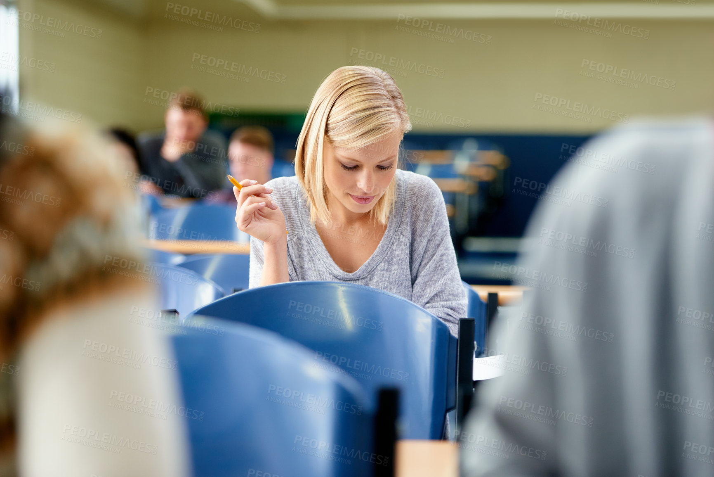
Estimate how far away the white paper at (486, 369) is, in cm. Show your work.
Edges: (472, 367), (503, 367)
Real size ≈ 4.2 cm
Size in pixels = 503 - 472 = 31 px
Focal length ≈ 1530 px
Distance = focal length × real size / size in pixels = 1530 × 4.2 / 31 = 207.3 cm
